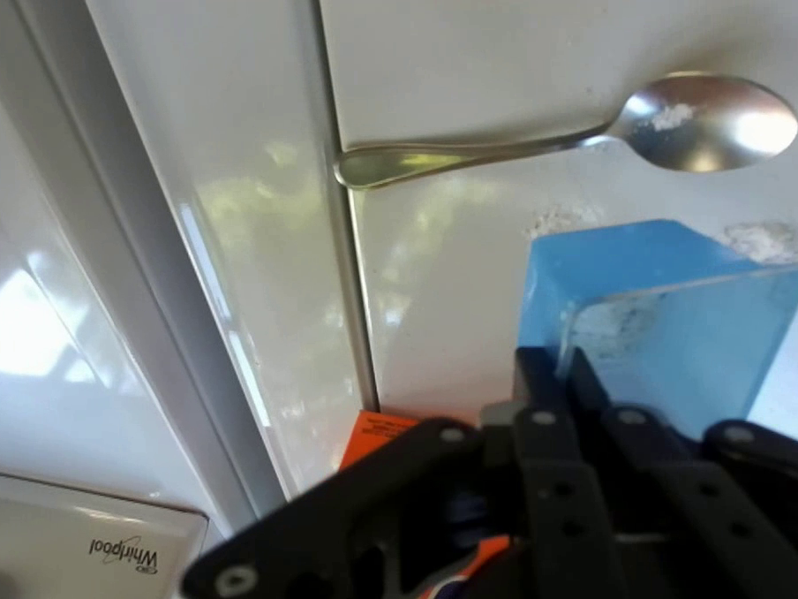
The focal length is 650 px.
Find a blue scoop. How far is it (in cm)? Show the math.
Pixel: (681, 353)
Edges: (525, 275), (772, 361)
Size in pixels = √((772 - 525)² + (361 - 275)²) = 262 px
True size ≈ 7.1 cm
Distance = focal length · true size / size in pixels = 650 · 7.1 / 262 = 17.6 cm
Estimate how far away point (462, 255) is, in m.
0.29
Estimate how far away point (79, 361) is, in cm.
43.1
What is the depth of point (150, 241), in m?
0.40
